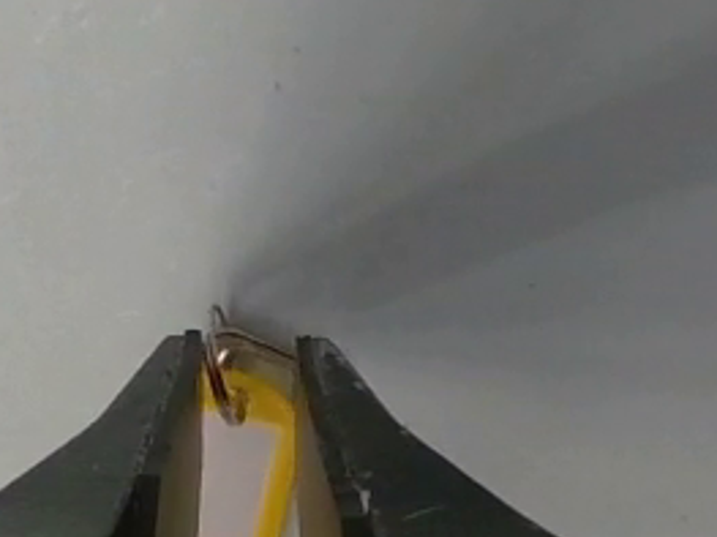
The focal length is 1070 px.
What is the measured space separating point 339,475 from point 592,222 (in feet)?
0.23

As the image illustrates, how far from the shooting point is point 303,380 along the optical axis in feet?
0.42

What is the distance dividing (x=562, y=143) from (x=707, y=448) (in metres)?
0.05

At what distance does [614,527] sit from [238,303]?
68 millimetres

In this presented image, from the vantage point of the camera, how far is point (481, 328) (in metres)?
0.16

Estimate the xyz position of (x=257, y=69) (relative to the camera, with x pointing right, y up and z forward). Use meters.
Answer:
(-0.014, 0.027, 0.145)

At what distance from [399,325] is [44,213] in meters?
0.06

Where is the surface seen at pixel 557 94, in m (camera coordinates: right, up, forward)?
(0.026, 0.023, 0.144)

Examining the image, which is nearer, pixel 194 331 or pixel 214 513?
pixel 194 331

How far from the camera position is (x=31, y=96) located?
0.15 metres

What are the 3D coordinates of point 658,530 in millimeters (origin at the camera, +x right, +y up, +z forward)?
(46, -40, 170)

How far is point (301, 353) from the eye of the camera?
139 millimetres

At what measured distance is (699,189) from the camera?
0.15m

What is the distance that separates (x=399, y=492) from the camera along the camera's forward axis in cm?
9.0

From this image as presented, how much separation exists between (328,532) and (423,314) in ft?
0.23

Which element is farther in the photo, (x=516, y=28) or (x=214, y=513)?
(x=214, y=513)

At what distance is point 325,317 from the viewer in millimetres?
159

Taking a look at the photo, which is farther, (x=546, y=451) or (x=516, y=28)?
(x=546, y=451)

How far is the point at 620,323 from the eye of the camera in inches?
6.17

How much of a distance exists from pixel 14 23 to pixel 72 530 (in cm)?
8.9

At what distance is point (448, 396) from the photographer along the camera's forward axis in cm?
16.3
